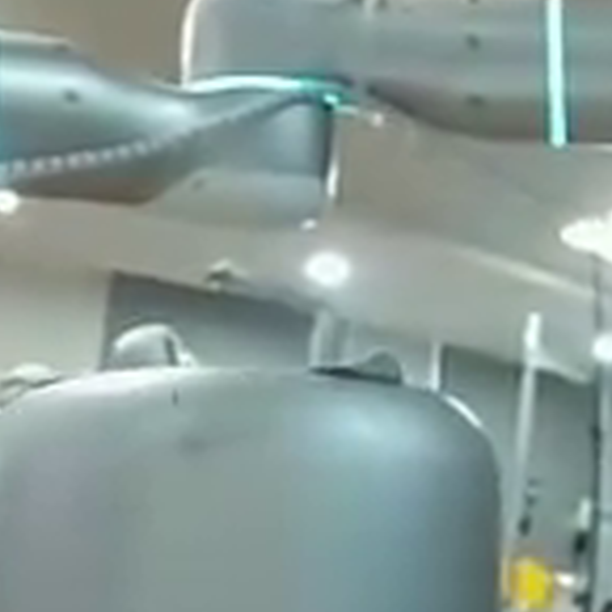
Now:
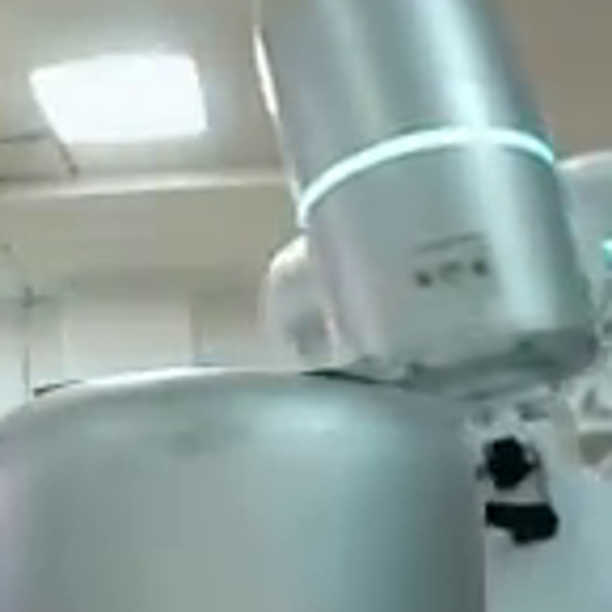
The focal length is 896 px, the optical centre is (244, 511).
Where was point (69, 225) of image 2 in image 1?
out of view
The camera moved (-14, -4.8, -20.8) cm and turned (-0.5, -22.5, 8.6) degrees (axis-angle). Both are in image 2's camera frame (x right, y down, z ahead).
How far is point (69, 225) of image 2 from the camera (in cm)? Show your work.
In image 1: out of view, so can't triangulate
Depth ≈ 434.8 cm
